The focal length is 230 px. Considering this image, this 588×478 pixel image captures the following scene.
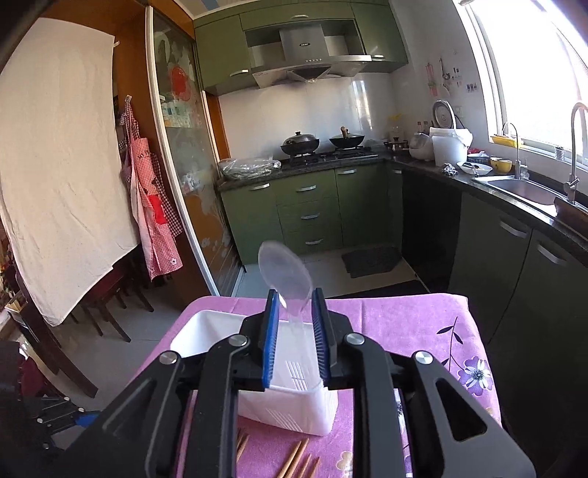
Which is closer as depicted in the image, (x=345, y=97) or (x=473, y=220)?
(x=473, y=220)

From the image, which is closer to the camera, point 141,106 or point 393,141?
point 141,106

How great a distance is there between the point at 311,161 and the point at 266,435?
170.9 centimetres

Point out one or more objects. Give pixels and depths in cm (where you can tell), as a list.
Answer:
- sink (526,188)
- spoon (285,274)
- holder (206,331): 21.4 cm

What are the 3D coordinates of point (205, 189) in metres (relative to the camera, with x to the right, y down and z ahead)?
(-0.598, -0.372, 1.462)

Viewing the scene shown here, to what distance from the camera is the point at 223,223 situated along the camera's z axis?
1.72m

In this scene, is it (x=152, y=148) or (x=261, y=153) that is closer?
(x=152, y=148)

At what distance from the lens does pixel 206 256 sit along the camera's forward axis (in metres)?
1.34

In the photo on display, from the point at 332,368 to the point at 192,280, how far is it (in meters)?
1.41

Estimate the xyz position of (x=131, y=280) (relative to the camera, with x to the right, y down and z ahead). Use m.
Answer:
(-1.390, 0.328, 1.578)

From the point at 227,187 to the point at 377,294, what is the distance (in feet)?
4.34

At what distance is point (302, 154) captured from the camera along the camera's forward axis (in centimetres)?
180.3

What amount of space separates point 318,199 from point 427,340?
1.48 meters

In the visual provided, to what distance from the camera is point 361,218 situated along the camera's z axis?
1751 millimetres

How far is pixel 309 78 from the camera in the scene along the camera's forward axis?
5.100ft

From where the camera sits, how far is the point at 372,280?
154.0 cm

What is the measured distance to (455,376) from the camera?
0.21 meters

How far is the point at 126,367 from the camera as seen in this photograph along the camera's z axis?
1076 millimetres
